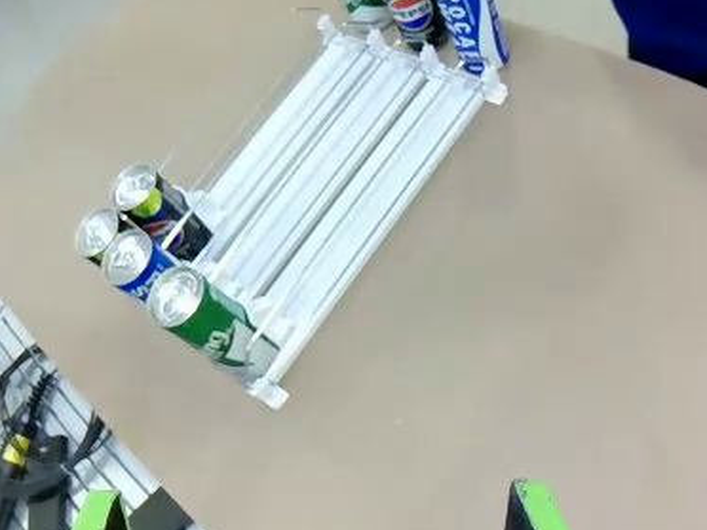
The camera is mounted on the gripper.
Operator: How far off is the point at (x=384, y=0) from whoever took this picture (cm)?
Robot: Roughly 67.1 centimeters
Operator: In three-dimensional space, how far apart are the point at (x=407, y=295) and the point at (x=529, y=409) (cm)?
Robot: Roughly 14.9 centimeters
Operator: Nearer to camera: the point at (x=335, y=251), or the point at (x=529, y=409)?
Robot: The point at (x=529, y=409)
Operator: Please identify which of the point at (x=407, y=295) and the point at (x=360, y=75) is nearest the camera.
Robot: The point at (x=407, y=295)
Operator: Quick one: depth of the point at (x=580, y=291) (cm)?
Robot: Roughly 54.9 centimeters
